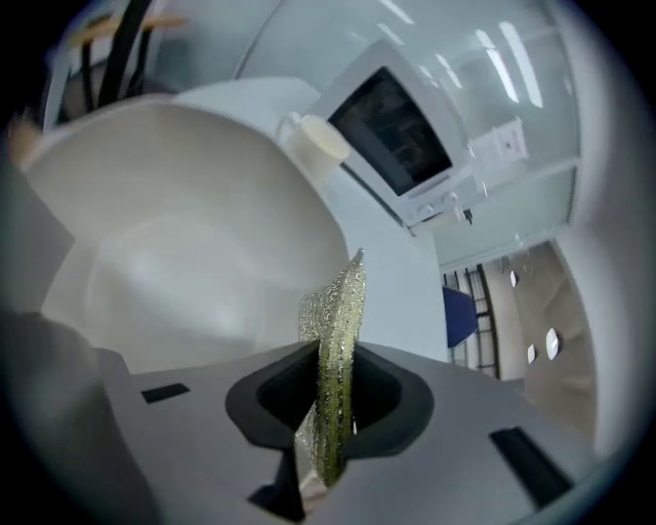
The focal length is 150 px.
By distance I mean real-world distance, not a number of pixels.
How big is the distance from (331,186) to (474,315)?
4.118 feet

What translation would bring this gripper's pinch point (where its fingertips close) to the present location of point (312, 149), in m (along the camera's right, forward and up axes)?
(-0.021, 0.066, 0.198)

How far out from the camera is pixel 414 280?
0.42 meters

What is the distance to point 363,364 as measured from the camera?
3.05 inches

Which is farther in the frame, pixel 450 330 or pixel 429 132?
pixel 450 330

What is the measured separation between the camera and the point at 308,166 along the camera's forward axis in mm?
194

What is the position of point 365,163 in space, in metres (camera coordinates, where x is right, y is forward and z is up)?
(0.076, 0.334, 0.237)

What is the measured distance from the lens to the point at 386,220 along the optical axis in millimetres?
422

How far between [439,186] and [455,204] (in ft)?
0.31

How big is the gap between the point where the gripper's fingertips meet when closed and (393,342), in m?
0.22

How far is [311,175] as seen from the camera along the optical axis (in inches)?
8.17

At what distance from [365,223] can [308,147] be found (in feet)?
0.68

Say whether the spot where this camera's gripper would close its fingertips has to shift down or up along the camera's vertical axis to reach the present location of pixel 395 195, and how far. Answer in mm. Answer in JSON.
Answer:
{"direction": "up", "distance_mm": 238}

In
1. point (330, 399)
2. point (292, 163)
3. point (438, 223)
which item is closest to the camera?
point (330, 399)

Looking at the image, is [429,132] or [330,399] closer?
[330,399]

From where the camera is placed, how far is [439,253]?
173.8cm

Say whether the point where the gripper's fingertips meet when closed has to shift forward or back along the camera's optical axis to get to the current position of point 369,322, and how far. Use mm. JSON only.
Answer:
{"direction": "forward", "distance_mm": 132}

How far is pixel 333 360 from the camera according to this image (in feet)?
0.27

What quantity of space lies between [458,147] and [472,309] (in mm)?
1111

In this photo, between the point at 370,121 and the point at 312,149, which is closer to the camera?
the point at 312,149

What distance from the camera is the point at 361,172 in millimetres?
355

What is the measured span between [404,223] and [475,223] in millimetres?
1439

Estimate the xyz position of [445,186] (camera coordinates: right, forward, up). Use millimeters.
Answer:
(281, 320, 192)

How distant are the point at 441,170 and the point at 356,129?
224 millimetres

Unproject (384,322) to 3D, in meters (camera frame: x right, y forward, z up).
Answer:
(0.093, 0.265, -0.110)

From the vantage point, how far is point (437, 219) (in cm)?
44.9

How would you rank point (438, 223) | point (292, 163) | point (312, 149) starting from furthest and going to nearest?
point (438, 223) > point (312, 149) > point (292, 163)
